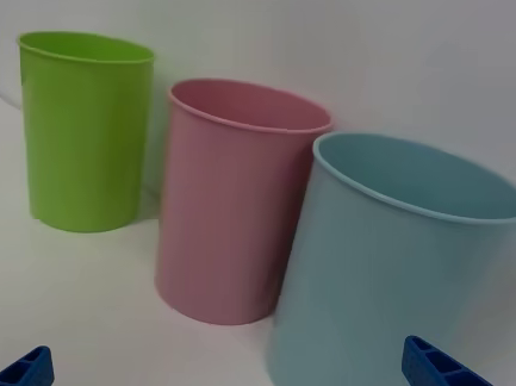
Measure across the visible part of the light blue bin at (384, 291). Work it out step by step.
True size ~ 14.6 cm
Edges: (288, 267), (473, 309)
Size in pixels = sqrt((473 - 288)**2 + (309 - 267)**2) = 190 px
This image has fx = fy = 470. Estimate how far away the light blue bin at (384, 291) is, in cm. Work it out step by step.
Depth = focal length * true size / size in pixels = 470 * 14.6 / 190 = 36.1 cm
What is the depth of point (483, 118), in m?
0.40
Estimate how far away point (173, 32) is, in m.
0.61
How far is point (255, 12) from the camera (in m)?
0.53
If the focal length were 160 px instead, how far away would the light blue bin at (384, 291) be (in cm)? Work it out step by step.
Depth = focal length * true size / size in pixels = 160 * 14.6 / 190 = 12.3 cm
